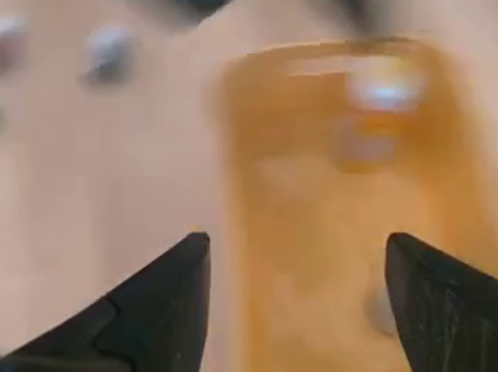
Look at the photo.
### sideways + vertical offset from gripper axis to the yellow tray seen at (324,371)
1.4 inches to the right and 6.2 inches down, then it's aligned.

